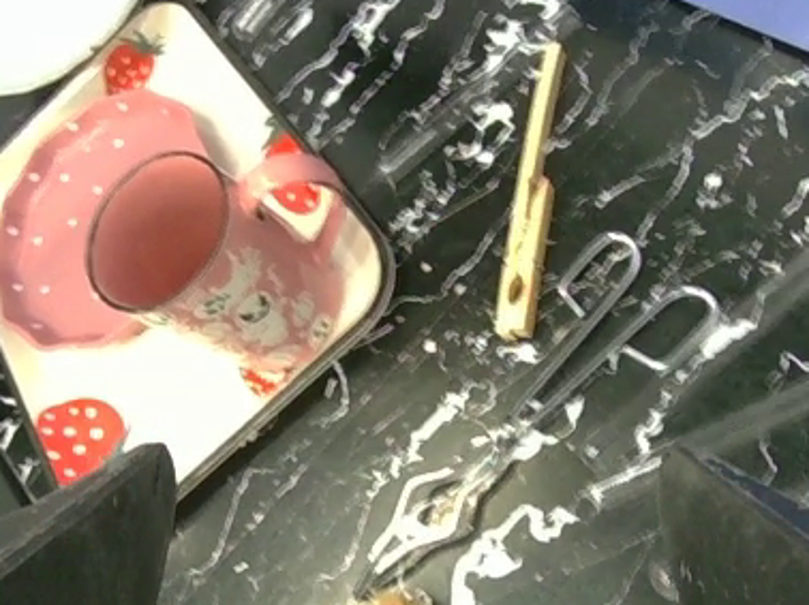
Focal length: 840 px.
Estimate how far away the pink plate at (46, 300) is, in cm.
60.1
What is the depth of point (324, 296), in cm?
47.8
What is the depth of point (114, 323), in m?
0.555
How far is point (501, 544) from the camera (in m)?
0.421
